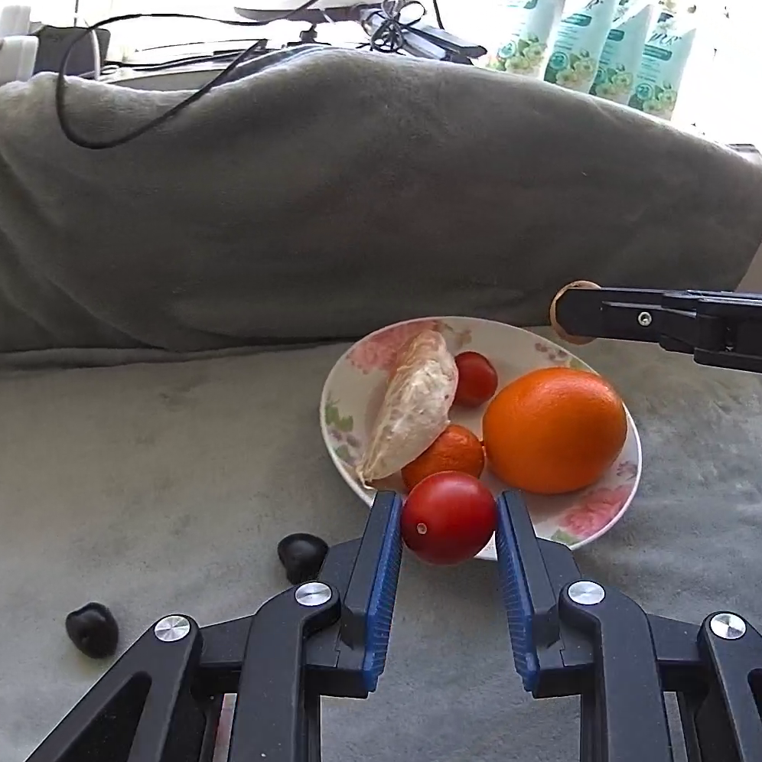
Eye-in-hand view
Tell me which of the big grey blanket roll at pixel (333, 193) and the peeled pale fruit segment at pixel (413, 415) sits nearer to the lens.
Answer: The peeled pale fruit segment, it seems.
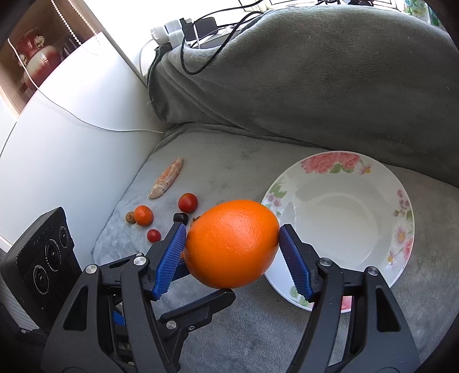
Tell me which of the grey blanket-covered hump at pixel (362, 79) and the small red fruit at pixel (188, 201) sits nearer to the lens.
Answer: The grey blanket-covered hump, it seems.
